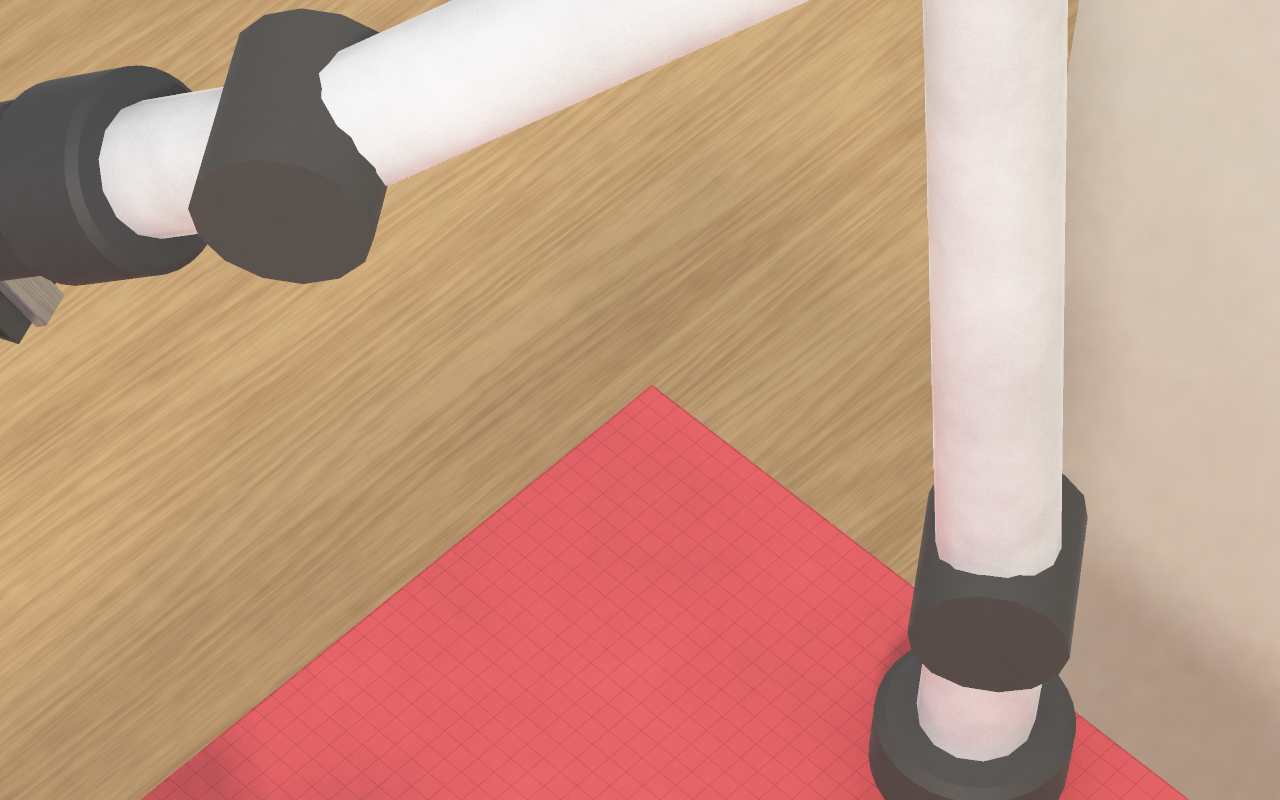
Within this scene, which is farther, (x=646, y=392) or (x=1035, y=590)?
(x=646, y=392)

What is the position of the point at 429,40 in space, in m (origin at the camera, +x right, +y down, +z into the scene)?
(-0.063, -0.107, 1.369)

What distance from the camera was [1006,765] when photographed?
167.7cm

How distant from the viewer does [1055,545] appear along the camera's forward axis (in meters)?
1.59

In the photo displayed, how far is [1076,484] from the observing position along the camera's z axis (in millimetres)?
2175

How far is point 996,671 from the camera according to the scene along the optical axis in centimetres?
161.5

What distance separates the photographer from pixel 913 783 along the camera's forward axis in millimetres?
1676

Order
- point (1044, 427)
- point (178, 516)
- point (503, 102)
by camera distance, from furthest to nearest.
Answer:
1. point (178, 516)
2. point (1044, 427)
3. point (503, 102)

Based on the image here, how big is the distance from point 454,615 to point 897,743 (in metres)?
0.18

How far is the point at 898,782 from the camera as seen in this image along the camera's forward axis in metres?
1.68

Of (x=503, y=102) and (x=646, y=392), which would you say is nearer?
(x=503, y=102)

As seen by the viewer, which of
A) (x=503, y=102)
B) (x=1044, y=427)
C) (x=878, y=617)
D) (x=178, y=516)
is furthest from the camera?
(x=178, y=516)

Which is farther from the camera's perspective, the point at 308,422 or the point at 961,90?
the point at 308,422

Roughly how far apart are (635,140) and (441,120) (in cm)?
151.1

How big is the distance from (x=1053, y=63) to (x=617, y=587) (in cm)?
42.9

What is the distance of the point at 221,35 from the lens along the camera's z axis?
114.98 inches

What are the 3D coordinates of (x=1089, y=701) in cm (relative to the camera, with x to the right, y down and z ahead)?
(22.4, 15.0, 228.4)

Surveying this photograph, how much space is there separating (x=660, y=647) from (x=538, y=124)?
117.1 centimetres

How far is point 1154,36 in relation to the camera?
6.321 ft

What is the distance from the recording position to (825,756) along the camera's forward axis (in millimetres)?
1718

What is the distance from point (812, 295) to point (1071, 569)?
120.6cm

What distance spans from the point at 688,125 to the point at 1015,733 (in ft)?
4.12

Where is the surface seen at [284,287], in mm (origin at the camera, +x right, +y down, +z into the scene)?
(-217, -69, 2796)
